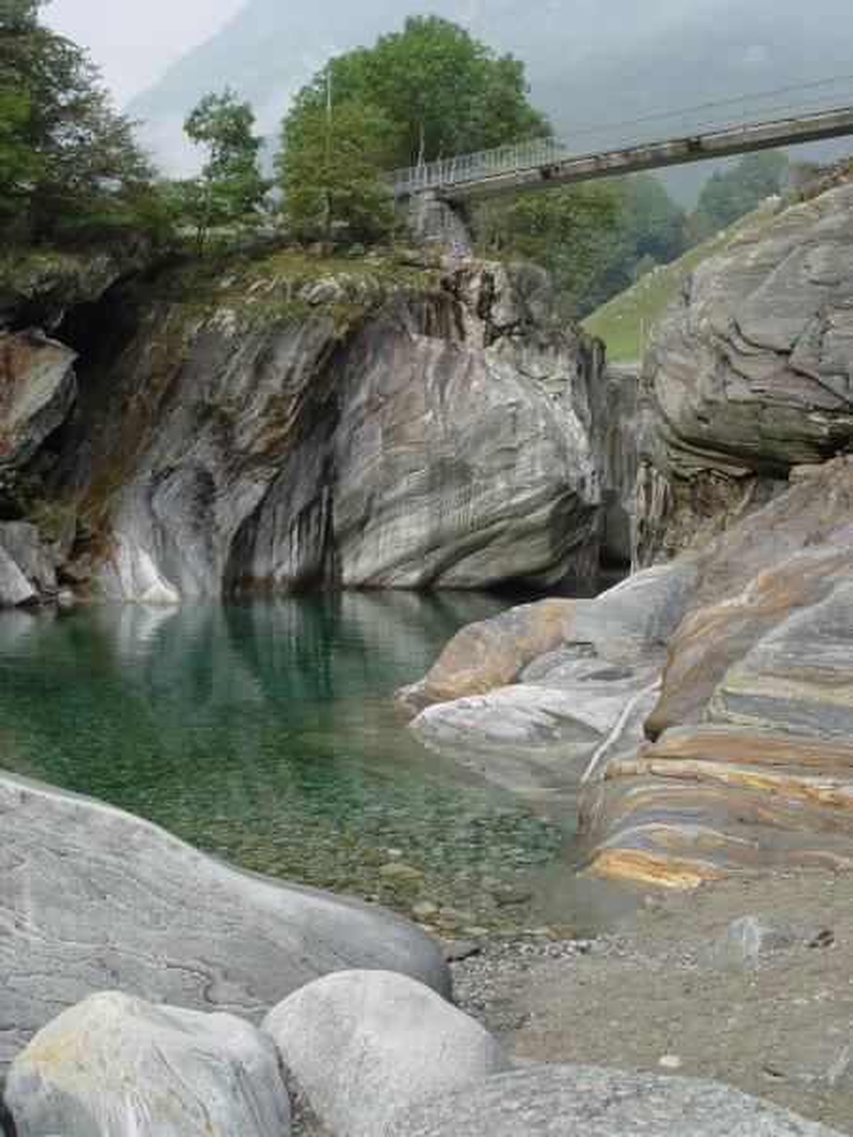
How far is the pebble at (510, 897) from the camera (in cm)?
1132.0
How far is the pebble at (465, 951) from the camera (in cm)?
978.1
